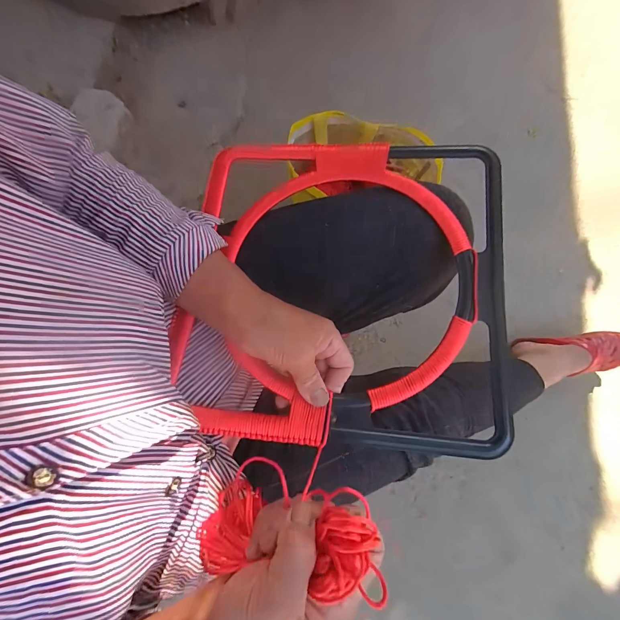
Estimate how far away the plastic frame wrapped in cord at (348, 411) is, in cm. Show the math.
Edge pixels: (169, 336), (508, 336)
Actual span ≈ 35.4 cm
Span in pixels = 508 - 169 = 339 px
Focal length ≈ 320 px
Depth = focal length · actual span / span in pixels = 320 · 35.4 / 339 = 33.4 cm
